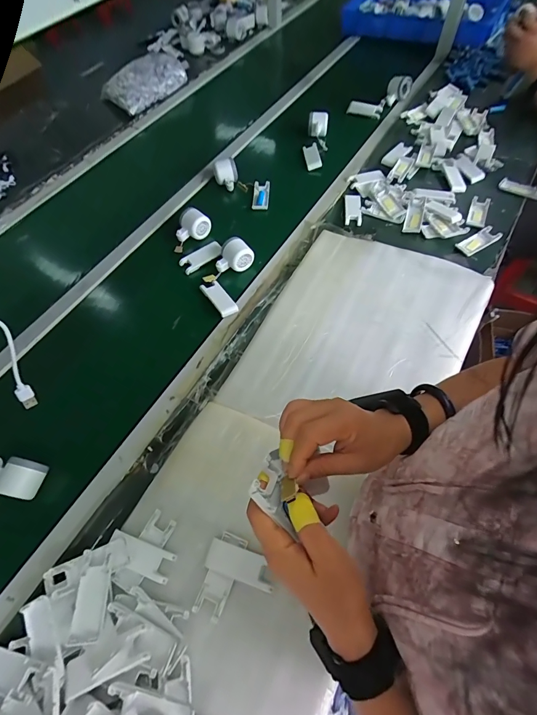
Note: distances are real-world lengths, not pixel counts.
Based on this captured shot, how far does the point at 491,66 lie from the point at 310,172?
973 mm

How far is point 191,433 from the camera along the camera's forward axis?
0.592 m

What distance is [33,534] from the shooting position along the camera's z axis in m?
0.563

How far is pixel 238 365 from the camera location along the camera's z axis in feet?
2.192

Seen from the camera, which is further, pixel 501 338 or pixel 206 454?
pixel 501 338

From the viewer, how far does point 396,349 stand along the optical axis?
0.668m

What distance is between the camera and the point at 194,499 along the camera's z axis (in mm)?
540

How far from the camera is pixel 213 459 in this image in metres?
0.567

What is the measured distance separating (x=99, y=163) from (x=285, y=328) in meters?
0.778

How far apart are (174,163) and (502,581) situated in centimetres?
120.0

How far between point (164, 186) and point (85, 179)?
0.713 ft

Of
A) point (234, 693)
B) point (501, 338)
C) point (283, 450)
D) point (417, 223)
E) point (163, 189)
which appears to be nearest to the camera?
point (283, 450)

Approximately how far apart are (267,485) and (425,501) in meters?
0.134

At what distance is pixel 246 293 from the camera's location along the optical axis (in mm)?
739

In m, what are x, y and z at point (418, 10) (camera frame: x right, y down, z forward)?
(0.599, -1.389, 1.388)

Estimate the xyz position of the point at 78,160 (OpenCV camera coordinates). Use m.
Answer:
(-0.554, -0.573, 1.012)

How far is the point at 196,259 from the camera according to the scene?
787 millimetres

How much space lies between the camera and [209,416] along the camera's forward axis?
24.00 inches

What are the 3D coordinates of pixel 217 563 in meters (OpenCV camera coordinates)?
(-0.073, 0.294, 0.496)

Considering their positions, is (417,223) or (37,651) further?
(417,223)

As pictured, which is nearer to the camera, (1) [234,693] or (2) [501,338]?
(1) [234,693]

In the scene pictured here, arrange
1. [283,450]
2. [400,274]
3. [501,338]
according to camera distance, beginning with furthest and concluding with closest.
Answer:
[501,338], [400,274], [283,450]

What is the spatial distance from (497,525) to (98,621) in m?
0.492
